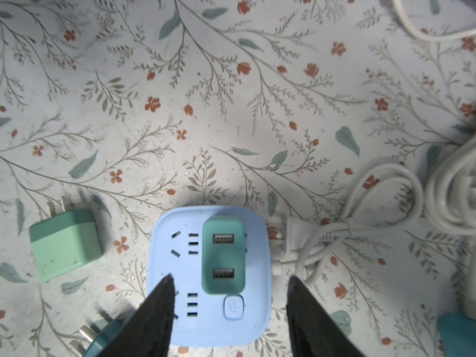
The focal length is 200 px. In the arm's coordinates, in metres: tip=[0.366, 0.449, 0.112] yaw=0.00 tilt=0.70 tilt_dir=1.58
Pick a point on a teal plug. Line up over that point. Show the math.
Teal plug: pixel (224, 254)
Where the gripper would land: (229, 274)
Offset right in the image ≈ -0.003 m
Offset up in the image ≈ 0.010 m
Image right, in the arm's axes = (cos(yaw), sin(yaw)) = (cos(0.00), sin(0.00)) = (1.000, 0.000)
Image up, in the arm's axes = (-sin(yaw), cos(yaw)) = (0.000, 1.000)
Move = offset right × image right + offset up × image up = -0.003 × (1.000, 0.000) + 0.010 × (0.000, 1.000) = (-0.003, 0.010) m
Target = tip + move = (0.366, 0.449) + (-0.003, 0.010) = (0.363, 0.459) m
Distance to move = √((-0.003)² + 0.010²) = 0.010 m
Lined up before the move (within 0.02 m)? 0.010 < 0.02, so yes
